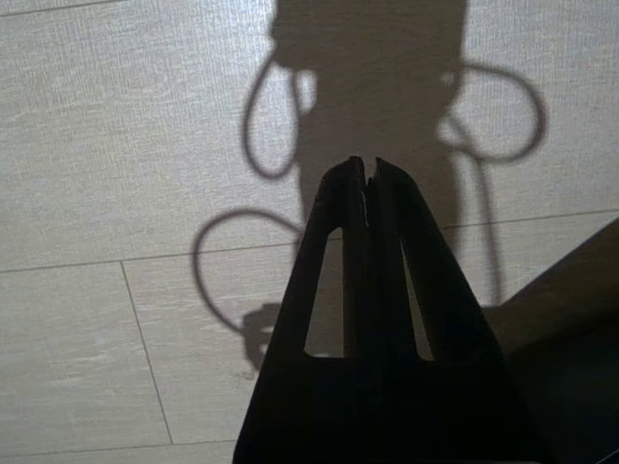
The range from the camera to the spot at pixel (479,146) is 438 millimetres.
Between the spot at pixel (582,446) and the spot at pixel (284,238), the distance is 247 millimetres.
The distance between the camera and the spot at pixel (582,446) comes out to 339 millimetres.
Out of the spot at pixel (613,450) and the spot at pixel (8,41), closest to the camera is the spot at pixel (613,450).
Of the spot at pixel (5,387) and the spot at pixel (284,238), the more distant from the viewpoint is the spot at pixel (5,387).
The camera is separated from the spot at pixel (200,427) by 559 millimetres.
